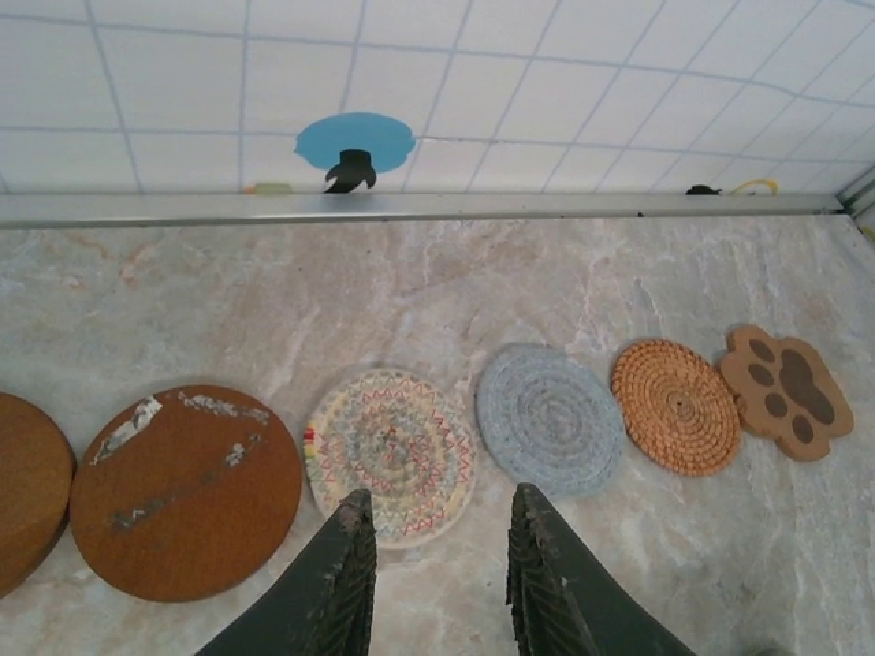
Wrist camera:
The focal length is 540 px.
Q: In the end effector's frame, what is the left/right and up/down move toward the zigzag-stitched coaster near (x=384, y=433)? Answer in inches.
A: Left by 1.3 inches and down by 5.1 inches.
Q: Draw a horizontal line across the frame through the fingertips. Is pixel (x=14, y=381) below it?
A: No.
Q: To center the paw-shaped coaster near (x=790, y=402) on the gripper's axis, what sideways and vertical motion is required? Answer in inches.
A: Right by 11.2 inches and down by 6.9 inches.
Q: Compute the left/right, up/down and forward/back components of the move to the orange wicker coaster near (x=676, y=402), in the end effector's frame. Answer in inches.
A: Right by 6.9 inches, down by 6.2 inches and forward by 10.2 inches.
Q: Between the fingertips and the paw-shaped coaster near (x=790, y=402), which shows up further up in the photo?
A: The paw-shaped coaster near (x=790, y=402).
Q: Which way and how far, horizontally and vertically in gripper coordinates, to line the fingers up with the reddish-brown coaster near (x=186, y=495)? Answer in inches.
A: Left by 5.0 inches and down by 4.9 inches.
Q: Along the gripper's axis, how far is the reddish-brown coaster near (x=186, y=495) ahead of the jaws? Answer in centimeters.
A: 13.0 centimeters.
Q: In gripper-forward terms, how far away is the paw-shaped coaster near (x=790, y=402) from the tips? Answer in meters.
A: 0.285 meters.
